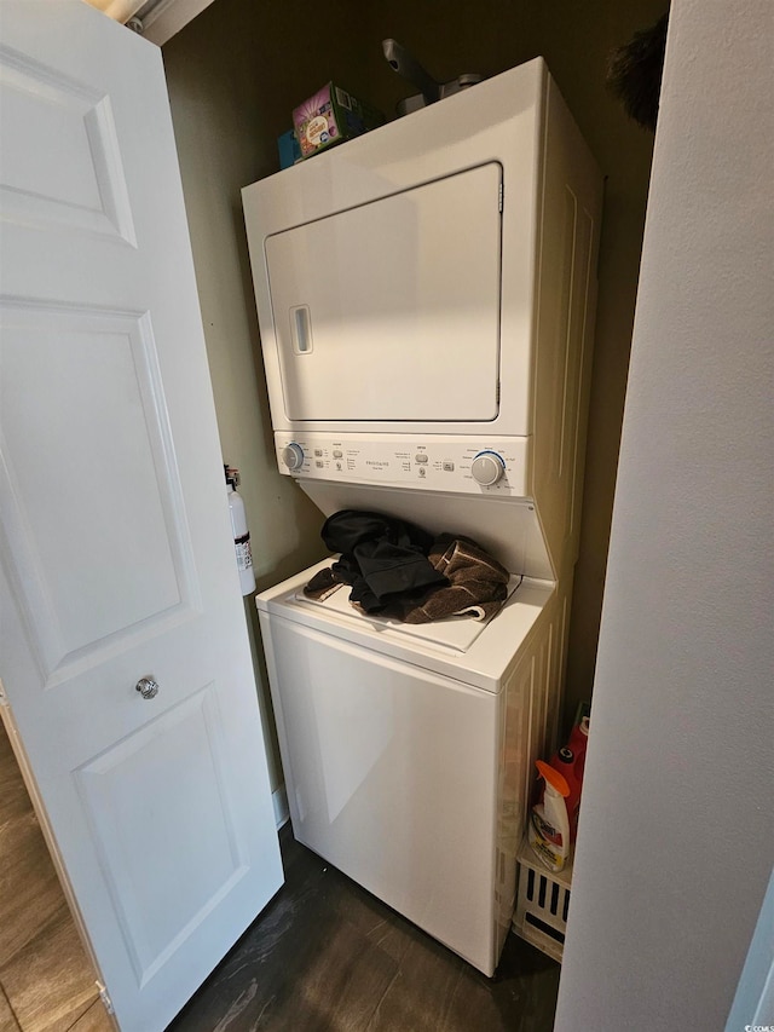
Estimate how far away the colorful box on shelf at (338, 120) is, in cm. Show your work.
Edge pixels: (300, 154), (383, 116)
Real size ≈ 24.5 cm
Size in pixels = √((383 − 300)² + (154 − 116)²) = 91 px
Focal length ≈ 450 px
Distance = focal length × real size ÷ size in pixels = 450 × 24.5 ÷ 91 = 121.2 cm
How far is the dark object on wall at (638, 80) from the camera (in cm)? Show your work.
Edge pixels: (665, 13), (651, 132)
Real size ≈ 27.4 cm
Size in pixels = √((665 − 651)² + (132 − 13)²) = 120 px
Distance = focal length × real size ÷ size in pixels = 450 × 27.4 ÷ 120 = 102.8 cm
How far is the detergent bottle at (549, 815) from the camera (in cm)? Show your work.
Edge pixels: (549, 765), (549, 868)
Real size ≈ 32.7 cm
Size in pixels = 868 − 765 = 103 px
Distance = focal length × real size ÷ size in pixels = 450 × 32.7 ÷ 103 = 142.9 cm
